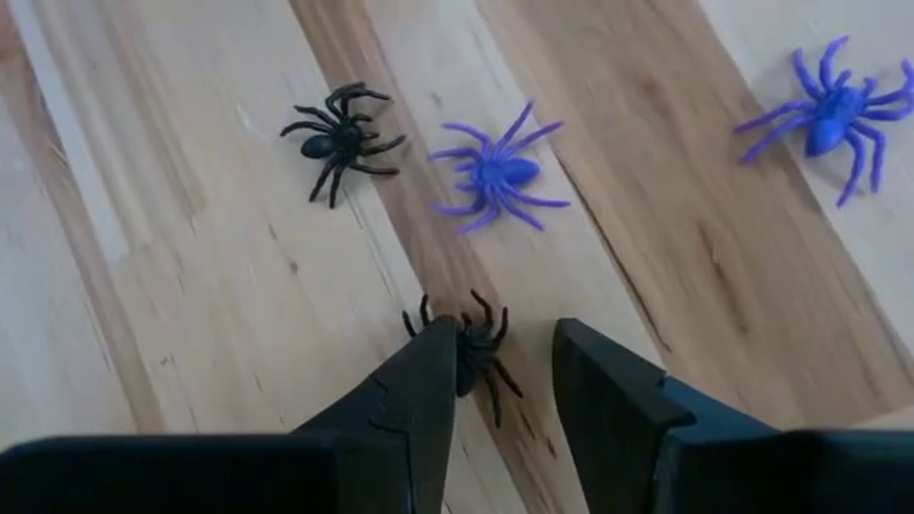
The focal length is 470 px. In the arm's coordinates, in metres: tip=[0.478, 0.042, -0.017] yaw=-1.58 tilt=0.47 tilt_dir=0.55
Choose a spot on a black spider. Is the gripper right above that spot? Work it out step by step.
Black spider: at (471, 350)
Spot straight below the gripper: (509, 336)
Gap right in the image ≈ -0.006 m
Gap up in the image ≈ -0.002 m
Image right, in the arm's axes = (cos(yaw), sin(yaw)) = (cos(-1.58), sin(-1.58)) = (-0.009, -1.000)
Image up, in the arm's axes = (-sin(yaw), cos(yaw)) = (1.000, -0.009)
Move = gap right × image right + gap up × image up = -0.006 × (-0.009, -1.000) + (-0.002) × (1.000, -0.009) = (-0.002, 0.006) m
Goal = tip + move = (0.478, 0.042) + (-0.002, 0.006) = (0.476, 0.048) m
Distance to move = √((-0.002)² + 0.006²) = 0.006 m
Lined up (within 0.02 m)? 0.006 < 0.02, so yes
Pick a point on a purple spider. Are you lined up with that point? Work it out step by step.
Purple spider: at (496, 172)
Spot straight below the gripper: (509, 336)
Gap right in the image ≈ 0.000 m
Gap up in the image ≈ 0.036 m
Image right, in the arm's axes = (cos(yaw), sin(yaw)) = (cos(-1.58), sin(-1.58)) = (-0.009, -1.000)
Image up, in the arm's axes = (-sin(yaw), cos(yaw)) = (1.000, -0.009)
Move = gap right × image right + gap up × image up = 0.000 × (-0.009, -1.000) + 0.036 × (1.000, -0.009) = (0.036, 0.000) m
Goal = tip + move = (0.478, 0.042) + (0.036, 0.000) = (0.514, 0.042) m
Distance to move = √(0.036² + 0.000²) = 0.036 m
Lined up (within 0.02 m)? 0.036 ≥ 0.02, so no
